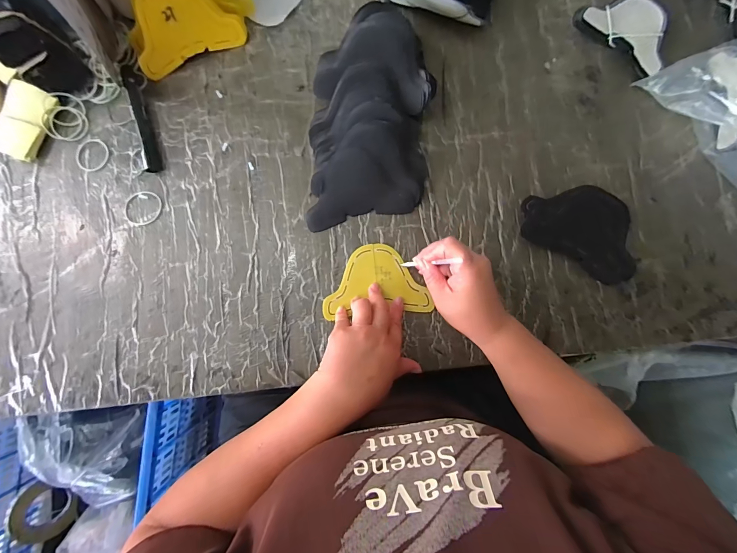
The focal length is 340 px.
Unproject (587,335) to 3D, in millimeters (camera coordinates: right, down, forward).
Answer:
(282, 75, 430)

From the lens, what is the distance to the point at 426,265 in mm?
376

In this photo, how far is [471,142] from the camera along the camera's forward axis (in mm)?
456

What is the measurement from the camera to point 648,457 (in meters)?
0.314

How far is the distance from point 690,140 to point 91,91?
31.84 inches

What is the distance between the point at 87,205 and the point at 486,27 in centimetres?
58.8

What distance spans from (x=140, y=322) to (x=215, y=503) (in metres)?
0.236

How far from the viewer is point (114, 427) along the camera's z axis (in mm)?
684

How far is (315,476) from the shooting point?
0.283 metres

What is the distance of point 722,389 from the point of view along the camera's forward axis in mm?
584

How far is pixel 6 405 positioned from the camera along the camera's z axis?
1.303 feet

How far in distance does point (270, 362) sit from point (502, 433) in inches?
10.61

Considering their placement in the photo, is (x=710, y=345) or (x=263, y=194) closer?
(x=263, y=194)

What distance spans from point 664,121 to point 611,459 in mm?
450

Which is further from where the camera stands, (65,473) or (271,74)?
(65,473)

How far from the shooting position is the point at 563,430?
337 mm

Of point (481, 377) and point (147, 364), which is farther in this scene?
point (481, 377)

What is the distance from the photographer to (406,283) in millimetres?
433

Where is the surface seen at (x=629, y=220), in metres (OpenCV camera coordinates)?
(0.345, -0.075, 0.444)

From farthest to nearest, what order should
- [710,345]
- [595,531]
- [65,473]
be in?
[65,473] > [710,345] > [595,531]

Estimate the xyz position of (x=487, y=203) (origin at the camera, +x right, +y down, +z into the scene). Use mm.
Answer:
(159, -98, 448)

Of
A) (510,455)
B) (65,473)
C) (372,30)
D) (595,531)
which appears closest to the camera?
(595,531)

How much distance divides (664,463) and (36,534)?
3.851 feet
